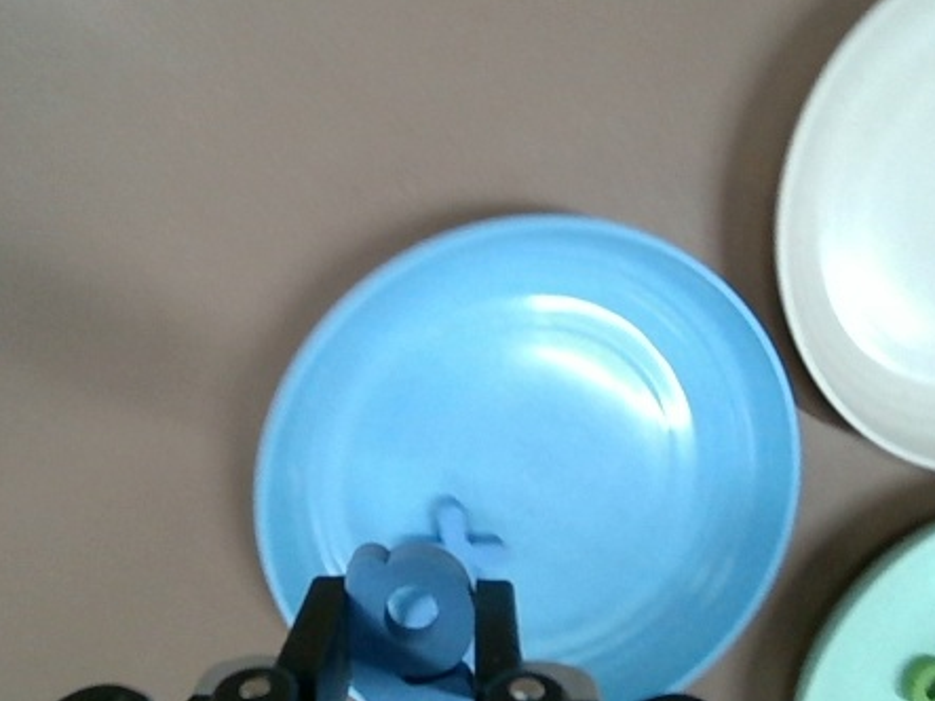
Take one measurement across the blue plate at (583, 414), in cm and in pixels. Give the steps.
Actual span ≈ 19.4 cm
Edge pixels: (285, 373), (795, 519)
Span in the image = √((795 − 285)² + (519 − 373)²) = 530 px
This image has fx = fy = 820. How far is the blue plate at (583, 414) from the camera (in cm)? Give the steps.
Depth = focal length × actual span / span in the image = 820 × 19.4 / 530 = 30.0 cm
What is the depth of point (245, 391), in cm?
29.0
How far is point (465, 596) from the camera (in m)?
0.148
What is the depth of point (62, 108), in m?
0.263
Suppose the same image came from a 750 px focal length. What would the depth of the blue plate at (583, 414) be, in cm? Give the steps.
Depth = focal length × actual span / span in the image = 750 × 19.4 / 530 = 27.5 cm
